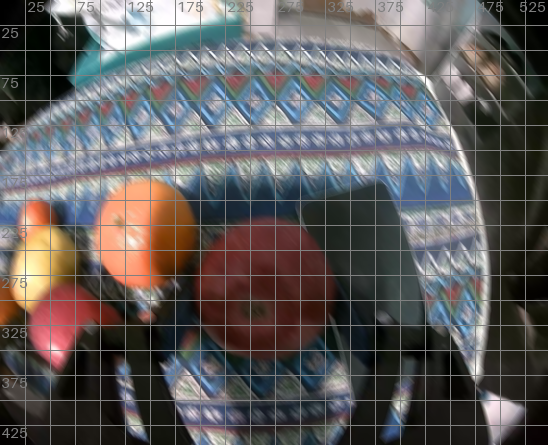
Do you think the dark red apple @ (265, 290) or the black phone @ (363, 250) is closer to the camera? The dark red apple
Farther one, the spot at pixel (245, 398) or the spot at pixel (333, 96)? The spot at pixel (333, 96)
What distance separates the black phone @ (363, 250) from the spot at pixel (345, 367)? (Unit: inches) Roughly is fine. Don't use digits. Three inches
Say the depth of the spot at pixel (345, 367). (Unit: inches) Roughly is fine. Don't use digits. Four inches
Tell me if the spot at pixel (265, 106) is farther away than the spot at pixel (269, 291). Yes
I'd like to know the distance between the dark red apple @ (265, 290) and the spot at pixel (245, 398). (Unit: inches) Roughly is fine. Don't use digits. Four inches
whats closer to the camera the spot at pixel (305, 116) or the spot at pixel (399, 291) The spot at pixel (399, 291)
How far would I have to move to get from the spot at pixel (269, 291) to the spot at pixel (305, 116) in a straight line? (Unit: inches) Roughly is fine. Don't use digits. Six inches
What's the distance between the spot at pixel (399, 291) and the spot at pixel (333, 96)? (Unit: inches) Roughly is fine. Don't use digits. Seven inches
